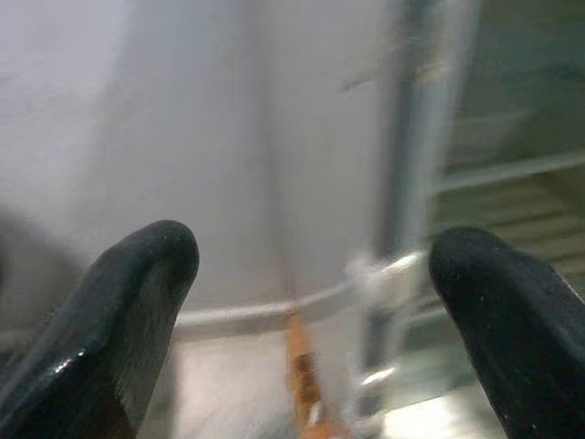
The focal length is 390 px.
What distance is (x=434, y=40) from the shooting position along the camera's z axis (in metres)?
0.14

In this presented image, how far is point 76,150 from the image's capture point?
1.983ft

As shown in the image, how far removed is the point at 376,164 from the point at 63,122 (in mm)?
554

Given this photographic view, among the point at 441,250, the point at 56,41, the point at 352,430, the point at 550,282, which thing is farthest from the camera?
the point at 56,41

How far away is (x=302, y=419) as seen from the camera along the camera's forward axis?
2.386 ft

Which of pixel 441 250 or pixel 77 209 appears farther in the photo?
pixel 77 209

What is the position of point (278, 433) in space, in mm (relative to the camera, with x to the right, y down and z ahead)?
(-28, 429, 777)

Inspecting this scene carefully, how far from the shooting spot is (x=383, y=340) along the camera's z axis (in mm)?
275

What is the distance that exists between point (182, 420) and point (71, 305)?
864 mm

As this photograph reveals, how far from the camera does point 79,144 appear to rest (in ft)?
1.96

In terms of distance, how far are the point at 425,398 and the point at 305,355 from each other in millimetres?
229

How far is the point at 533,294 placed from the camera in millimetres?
66

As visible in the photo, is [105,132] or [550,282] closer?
[550,282]

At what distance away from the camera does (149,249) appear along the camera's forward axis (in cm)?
7.8

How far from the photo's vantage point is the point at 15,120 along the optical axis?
0.57 metres

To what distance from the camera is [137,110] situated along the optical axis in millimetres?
575

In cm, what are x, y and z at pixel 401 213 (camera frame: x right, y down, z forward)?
(5.7, -0.3, 20.3)

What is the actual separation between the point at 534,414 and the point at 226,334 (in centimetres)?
90.7

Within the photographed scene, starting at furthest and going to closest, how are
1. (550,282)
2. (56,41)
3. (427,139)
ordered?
(56,41), (427,139), (550,282)

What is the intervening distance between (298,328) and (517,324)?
2.396 ft

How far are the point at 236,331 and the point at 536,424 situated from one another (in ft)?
2.95

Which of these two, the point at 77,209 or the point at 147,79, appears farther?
the point at 77,209

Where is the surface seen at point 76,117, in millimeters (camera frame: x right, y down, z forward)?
(-320, -151, 571)
